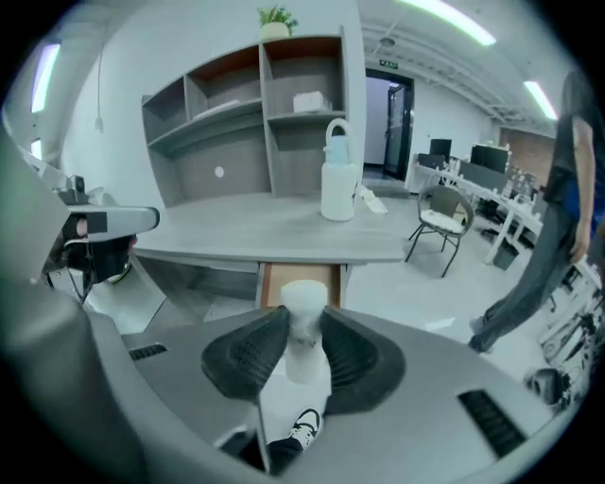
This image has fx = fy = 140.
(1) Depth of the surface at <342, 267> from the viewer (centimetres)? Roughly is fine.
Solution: 29 cm
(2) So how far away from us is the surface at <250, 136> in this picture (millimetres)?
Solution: 477 mm
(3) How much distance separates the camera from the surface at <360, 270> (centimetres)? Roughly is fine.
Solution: 110 cm
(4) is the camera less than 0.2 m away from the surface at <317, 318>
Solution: Yes
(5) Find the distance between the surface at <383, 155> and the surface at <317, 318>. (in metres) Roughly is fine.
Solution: 3.76 m
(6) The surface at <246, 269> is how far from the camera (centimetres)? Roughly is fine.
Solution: 32 cm
